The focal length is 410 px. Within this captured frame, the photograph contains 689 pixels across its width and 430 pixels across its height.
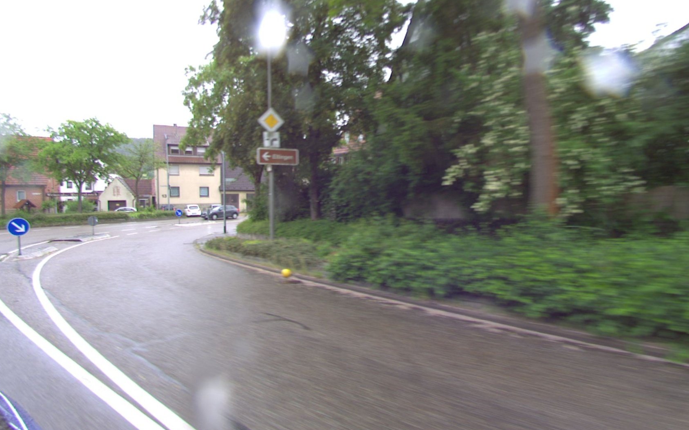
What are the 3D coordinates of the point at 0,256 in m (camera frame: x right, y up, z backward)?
(-13.11, -1.55, -15.36)

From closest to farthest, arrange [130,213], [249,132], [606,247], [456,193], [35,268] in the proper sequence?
1. [606,247]
2. [456,193]
3. [35,268]
4. [249,132]
5. [130,213]

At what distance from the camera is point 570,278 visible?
499 cm

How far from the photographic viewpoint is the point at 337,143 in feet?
51.1

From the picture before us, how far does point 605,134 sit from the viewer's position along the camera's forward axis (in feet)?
22.7

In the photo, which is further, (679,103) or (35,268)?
(35,268)

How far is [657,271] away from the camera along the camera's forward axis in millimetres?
4519

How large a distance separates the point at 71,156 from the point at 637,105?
131 feet

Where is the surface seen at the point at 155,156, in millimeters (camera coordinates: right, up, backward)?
(-20323, 6054, -43417)

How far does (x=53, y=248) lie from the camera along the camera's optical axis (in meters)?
16.8

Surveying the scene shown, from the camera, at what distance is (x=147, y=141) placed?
4275 cm

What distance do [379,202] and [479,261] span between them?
24.1 feet

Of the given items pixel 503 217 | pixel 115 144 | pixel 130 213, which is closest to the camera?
pixel 503 217

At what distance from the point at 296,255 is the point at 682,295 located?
7.47m

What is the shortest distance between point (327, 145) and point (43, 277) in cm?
945

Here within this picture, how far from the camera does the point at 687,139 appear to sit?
8.04 m

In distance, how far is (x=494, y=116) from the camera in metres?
8.36

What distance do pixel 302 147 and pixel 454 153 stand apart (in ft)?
27.2

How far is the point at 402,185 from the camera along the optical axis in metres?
11.2

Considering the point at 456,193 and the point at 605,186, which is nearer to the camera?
the point at 605,186

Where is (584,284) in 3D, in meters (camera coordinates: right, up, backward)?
(2.86, -0.81, -4.89)

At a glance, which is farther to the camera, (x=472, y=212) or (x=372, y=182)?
(x=372, y=182)

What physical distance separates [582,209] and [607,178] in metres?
0.75
